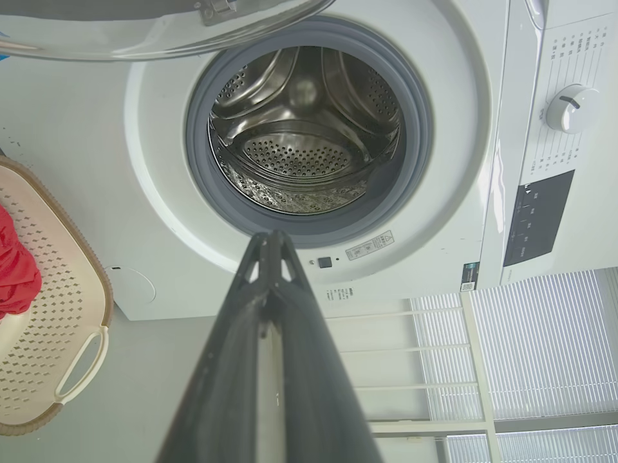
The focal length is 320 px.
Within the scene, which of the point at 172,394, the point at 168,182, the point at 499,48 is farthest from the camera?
the point at 172,394

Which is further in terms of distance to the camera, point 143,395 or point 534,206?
point 143,395

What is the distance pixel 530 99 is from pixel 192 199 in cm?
48.3

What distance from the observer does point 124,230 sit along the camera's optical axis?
517 millimetres

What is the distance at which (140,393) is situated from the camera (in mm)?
711

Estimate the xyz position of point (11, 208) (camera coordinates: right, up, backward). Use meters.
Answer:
(-0.413, 0.032, -0.387)

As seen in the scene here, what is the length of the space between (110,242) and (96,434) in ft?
1.281

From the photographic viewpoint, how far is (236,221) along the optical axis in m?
0.519

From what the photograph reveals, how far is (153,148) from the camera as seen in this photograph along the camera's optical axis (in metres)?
0.446

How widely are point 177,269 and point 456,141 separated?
1.629ft

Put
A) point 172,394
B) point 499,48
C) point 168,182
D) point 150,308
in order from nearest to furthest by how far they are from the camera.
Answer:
point 499,48 < point 168,182 < point 150,308 < point 172,394

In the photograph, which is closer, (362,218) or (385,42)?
(385,42)

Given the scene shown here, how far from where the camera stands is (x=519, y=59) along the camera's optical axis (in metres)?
0.369

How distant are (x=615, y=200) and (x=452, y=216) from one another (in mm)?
273

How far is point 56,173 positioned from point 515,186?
693 millimetres

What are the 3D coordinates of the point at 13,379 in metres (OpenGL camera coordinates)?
(-0.409, -0.208, -0.387)

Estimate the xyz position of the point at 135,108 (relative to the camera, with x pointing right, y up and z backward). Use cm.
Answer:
(-24.1, 17.1, -40.8)

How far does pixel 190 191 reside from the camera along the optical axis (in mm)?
488

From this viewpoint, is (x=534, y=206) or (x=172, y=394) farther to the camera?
(x=172, y=394)

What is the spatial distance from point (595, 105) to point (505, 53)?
14.0cm

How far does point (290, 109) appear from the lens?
0.779 m

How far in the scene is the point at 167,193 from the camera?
0.488 metres

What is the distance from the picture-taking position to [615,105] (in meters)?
0.423
